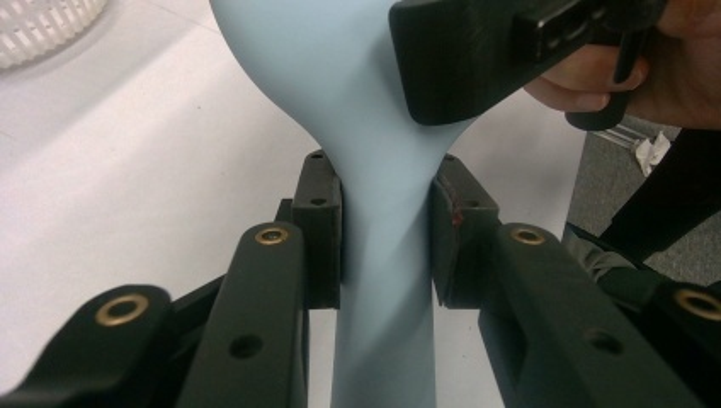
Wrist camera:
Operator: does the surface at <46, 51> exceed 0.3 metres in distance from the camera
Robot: No
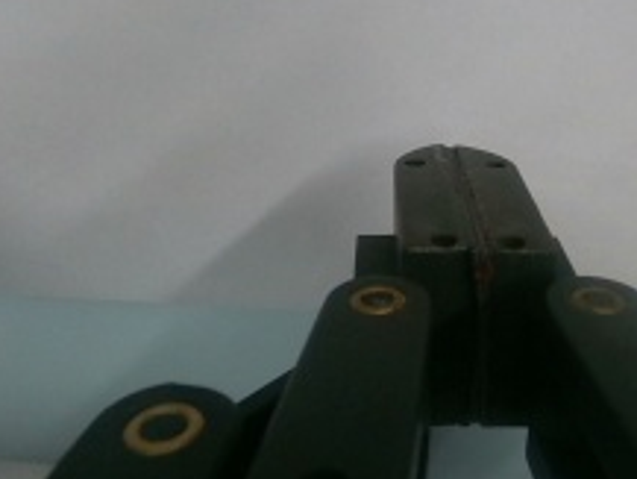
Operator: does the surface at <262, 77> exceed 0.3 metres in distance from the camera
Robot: No
